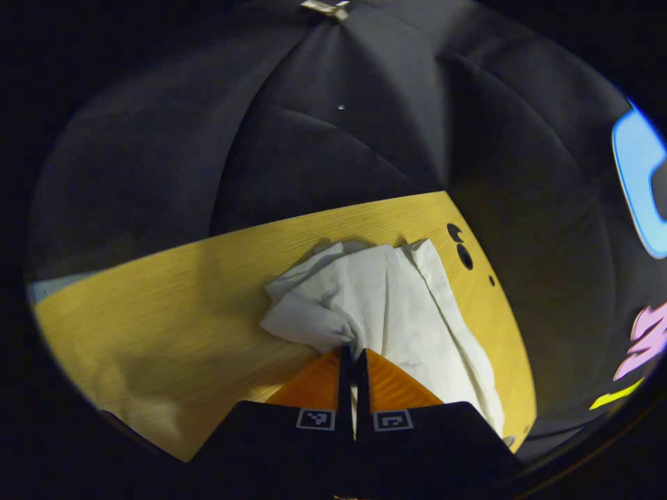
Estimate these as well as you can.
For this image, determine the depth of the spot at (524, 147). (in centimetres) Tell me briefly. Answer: The camera is 23.8 cm from the spot at (524, 147).
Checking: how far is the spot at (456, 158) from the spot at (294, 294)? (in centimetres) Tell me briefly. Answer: The distance is about 45.2 cm.
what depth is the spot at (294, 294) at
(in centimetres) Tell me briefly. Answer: 14.5 cm.
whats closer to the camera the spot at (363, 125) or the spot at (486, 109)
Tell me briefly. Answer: Should be the spot at (486, 109).
